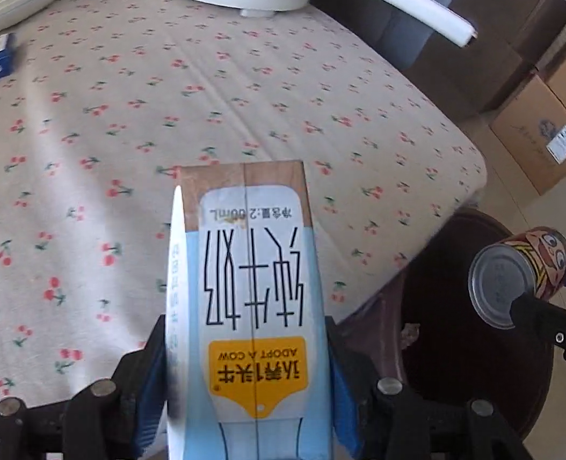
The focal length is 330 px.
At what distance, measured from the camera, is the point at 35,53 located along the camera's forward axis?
0.720 ft

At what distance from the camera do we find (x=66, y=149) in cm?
18.1

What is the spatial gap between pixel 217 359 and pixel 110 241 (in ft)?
0.360

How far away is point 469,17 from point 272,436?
0.600m

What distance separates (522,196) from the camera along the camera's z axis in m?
0.882

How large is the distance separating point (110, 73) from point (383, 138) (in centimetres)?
24.0

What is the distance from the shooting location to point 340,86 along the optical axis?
0.980 ft

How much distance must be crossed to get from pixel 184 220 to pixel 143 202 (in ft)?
0.295

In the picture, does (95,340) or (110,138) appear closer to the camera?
(95,340)

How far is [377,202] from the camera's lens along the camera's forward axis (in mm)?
232

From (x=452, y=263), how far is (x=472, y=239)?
0.179 feet

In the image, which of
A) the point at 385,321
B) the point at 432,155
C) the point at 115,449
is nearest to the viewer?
the point at 115,449

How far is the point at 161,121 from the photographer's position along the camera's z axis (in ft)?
0.705

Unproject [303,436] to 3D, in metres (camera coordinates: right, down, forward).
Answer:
(0.007, 0.059, 0.081)

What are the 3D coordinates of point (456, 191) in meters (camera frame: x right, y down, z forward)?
(0.157, -0.035, 0.268)

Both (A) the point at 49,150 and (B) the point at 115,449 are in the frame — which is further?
(A) the point at 49,150

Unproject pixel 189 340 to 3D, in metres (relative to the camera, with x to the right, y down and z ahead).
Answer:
(-0.027, 0.033, 0.091)

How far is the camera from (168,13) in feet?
0.983

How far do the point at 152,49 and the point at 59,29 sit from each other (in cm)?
12.7

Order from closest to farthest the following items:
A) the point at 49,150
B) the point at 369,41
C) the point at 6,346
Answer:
the point at 6,346 < the point at 49,150 < the point at 369,41

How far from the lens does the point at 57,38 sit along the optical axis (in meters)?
0.237

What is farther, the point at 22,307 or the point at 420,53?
the point at 420,53

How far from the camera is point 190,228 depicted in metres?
0.104
